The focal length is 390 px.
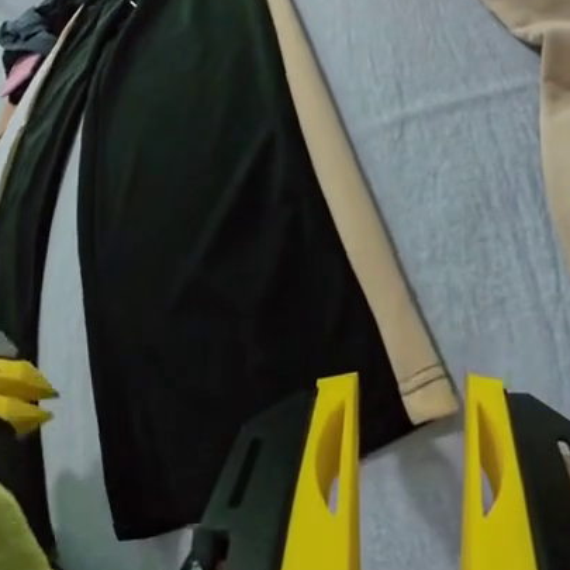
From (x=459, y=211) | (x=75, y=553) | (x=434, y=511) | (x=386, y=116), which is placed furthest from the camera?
(x=75, y=553)

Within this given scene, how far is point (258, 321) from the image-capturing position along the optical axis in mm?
310

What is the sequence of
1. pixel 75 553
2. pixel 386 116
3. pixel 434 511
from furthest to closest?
pixel 75 553 > pixel 386 116 > pixel 434 511

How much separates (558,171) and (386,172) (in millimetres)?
126

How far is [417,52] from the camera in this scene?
0.32 m

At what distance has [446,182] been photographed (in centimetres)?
26.9

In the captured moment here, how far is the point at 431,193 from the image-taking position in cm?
27.3

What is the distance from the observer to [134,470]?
1.144ft

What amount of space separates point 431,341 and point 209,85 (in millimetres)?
384

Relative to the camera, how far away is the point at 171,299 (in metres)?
0.37

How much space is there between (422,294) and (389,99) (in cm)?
17.9

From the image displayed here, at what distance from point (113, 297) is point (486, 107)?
0.39 metres

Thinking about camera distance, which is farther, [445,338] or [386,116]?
[386,116]

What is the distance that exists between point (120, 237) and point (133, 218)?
2.5 centimetres

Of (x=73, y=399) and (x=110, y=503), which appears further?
(x=73, y=399)

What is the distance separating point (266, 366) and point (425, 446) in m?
0.13

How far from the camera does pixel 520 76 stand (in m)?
0.27

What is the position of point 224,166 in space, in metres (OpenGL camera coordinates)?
(-0.060, 0.112, -0.382)

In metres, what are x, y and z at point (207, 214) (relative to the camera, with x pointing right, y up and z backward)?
(-0.072, 0.065, -0.375)

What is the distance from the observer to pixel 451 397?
8.38 inches

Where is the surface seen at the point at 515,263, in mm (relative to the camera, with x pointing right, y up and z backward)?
(145, 20, -227)

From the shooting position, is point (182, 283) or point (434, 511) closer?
point (434, 511)

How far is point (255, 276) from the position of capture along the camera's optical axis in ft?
1.06
